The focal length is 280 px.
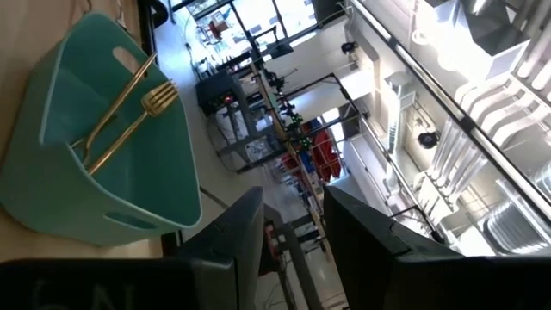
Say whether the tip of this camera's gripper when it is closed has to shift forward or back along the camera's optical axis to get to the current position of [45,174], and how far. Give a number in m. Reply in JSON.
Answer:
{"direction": "forward", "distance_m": 0.060}

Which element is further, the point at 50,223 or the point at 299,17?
the point at 299,17

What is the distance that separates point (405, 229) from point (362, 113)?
460.1 cm

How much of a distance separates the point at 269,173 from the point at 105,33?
440.0 cm

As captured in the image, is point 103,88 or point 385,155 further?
point 385,155

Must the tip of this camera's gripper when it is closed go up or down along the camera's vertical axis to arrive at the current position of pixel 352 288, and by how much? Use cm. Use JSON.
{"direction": "down", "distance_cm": 2.0}

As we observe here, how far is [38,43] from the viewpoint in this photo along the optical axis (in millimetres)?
286

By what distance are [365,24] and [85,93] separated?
4371 mm

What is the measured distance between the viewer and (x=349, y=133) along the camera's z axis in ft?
14.612

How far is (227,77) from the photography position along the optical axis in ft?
12.071

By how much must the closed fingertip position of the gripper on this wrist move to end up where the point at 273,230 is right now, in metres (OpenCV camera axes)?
(-0.017, 0.689, 2.516)

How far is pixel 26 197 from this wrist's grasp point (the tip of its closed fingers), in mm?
182

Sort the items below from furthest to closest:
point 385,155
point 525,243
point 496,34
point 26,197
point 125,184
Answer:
point 385,155, point 525,243, point 496,34, point 125,184, point 26,197

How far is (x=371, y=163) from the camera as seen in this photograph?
14.577 feet

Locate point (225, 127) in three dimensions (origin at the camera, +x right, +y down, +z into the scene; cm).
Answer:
(-64.1, -35.3, 376.4)

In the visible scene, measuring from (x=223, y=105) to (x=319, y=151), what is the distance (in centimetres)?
140.3

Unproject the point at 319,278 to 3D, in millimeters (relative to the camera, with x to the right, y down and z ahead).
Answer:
(475, 1289, 2912)

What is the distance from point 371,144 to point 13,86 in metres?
4.568

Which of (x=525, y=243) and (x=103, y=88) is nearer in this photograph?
(x=103, y=88)

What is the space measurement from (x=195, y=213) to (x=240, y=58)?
3792 millimetres

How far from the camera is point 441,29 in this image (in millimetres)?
2436

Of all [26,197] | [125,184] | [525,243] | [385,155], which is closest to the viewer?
[26,197]

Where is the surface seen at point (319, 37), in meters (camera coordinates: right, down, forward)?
(0.690, -1.762, 4.232)

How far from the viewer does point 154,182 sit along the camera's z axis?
0.309m

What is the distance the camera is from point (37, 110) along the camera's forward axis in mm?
198

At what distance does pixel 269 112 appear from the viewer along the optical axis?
11.506 feet

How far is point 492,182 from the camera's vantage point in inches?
115.46
